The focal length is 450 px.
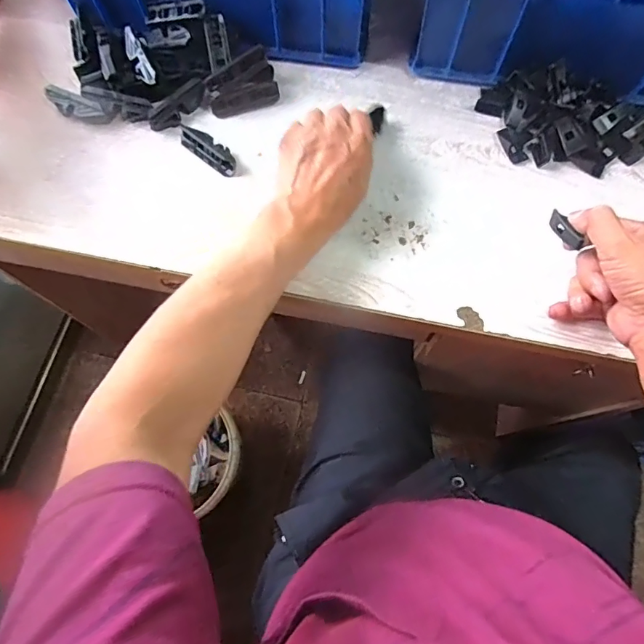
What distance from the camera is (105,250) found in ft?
1.42

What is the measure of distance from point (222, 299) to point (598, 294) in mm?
304

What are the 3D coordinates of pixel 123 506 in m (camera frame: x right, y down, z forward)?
(-0.105, 0.098, 0.238)

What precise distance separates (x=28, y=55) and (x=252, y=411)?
85.2 centimetres

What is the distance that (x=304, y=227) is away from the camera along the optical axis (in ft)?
1.24

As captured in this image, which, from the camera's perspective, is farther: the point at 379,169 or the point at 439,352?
the point at 439,352

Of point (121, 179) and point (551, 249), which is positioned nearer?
point (551, 249)

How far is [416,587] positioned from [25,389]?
49.00 inches

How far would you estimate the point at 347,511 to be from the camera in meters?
0.48

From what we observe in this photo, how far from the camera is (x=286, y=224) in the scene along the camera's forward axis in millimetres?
377

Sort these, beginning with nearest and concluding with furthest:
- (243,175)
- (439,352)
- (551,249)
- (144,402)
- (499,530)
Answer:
(144,402) < (499,530) < (551,249) < (243,175) < (439,352)

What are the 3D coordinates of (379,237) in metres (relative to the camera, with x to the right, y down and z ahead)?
(0.056, -0.082, 0.436)

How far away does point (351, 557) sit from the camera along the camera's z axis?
36.5cm

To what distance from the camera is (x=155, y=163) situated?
0.47 metres

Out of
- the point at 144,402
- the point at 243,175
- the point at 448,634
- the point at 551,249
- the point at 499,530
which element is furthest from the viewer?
the point at 243,175

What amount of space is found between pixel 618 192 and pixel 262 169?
0.36m

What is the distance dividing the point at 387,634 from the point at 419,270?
0.947 ft

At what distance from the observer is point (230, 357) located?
343 mm

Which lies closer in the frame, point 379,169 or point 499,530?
point 499,530

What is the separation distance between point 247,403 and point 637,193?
0.94 metres

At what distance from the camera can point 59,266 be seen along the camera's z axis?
560 mm

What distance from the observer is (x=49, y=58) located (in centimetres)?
50.8

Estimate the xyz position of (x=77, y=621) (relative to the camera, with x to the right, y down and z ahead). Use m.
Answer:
(-0.105, 0.128, 0.192)
